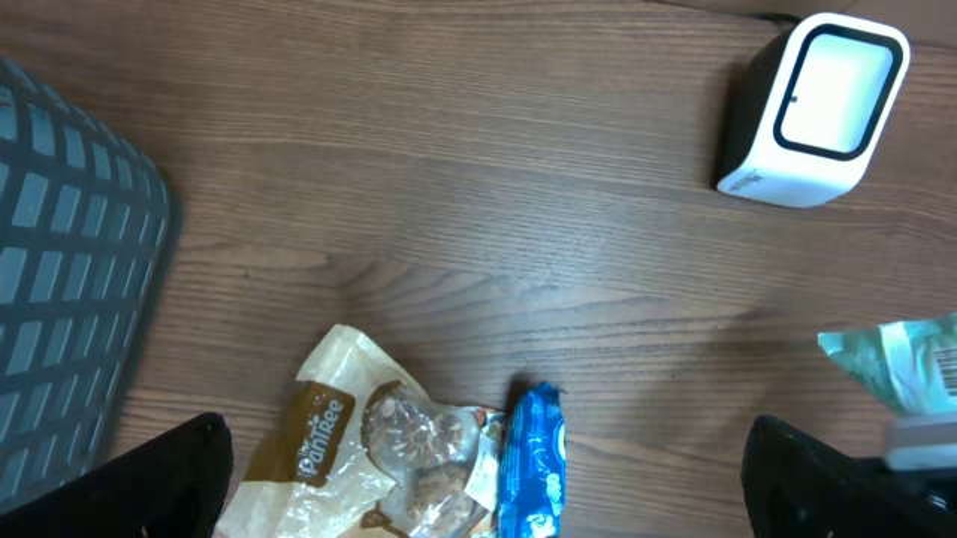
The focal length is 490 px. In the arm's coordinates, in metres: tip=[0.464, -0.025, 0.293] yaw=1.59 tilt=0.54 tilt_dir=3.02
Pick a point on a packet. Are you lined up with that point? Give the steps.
Packet: pixel (374, 468)
Spot straight below the gripper: (448, 340)
Offset right in the image ≈ -0.053 m
Offset up in the image ≈ -0.090 m
Image right, in the arm's axes = (cos(yaw), sin(yaw)) = (cos(1.59), sin(1.59)) = (-0.019, 1.000)
Image up, in the arm's axes = (-sin(yaw), cos(yaw)) = (-1.000, -0.019)
Move = offset right · image right + offset up · image up = -0.053 · (-0.019, 1.000) + (-0.090) · (-1.000, -0.019) = (0.091, -0.051) m
Target = tip + move = (0.464, -0.025) + (0.091, -0.051) = (0.555, -0.076) m
Length of the move = √(0.091² + (-0.051)²) = 0.104 m
Lined up (within 0.02 m)? 0.104 ≥ 0.02, so no
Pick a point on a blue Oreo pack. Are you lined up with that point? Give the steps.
Blue Oreo pack: pixel (533, 461)
Spot straight below the gripper: (448, 340)
Offset right in the image ≈ 0.061 m
Offset up in the image ≈ -0.084 m
Image right, in the arm's axes = (cos(yaw), sin(yaw)) = (cos(1.59), sin(1.59)) = (-0.019, 1.000)
Image up, in the arm's axes = (-sin(yaw), cos(yaw)) = (-1.000, -0.019)
Move = offset right · image right + offset up · image up = 0.061 · (-0.019, 1.000) + (-0.084) · (-1.000, -0.019) = (0.083, 0.063) m
Target = tip + move = (0.464, -0.025) + (0.083, 0.063) = (0.547, 0.038) m
Length of the move = √(0.083² + 0.063²) = 0.104 m
Lined up (within 0.02 m)? 0.104 ≥ 0.02, so no
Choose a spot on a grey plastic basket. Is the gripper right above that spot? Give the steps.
Grey plastic basket: pixel (87, 203)
Spot straight below the gripper: (448, 340)
Offset right in the image ≈ -0.205 m
Offset up in the image ≈ 0.082 m
Image right, in the arm's axes = (cos(yaw), sin(yaw)) = (cos(1.59), sin(1.59)) = (-0.019, 1.000)
Image up, in the arm's axes = (-sin(yaw), cos(yaw)) = (-1.000, -0.019)
Move = offset right · image right + offset up · image up = -0.205 · (-0.019, 1.000) + 0.082 · (-1.000, -0.019) = (-0.078, -0.207) m
Target = tip + move = (0.464, -0.025) + (-0.078, -0.207) = (0.386, -0.232) m
Length of the move = √((-0.078)² + (-0.207)²) = 0.221 m
Lined up (within 0.02 m)? 0.221 ≥ 0.02, so no
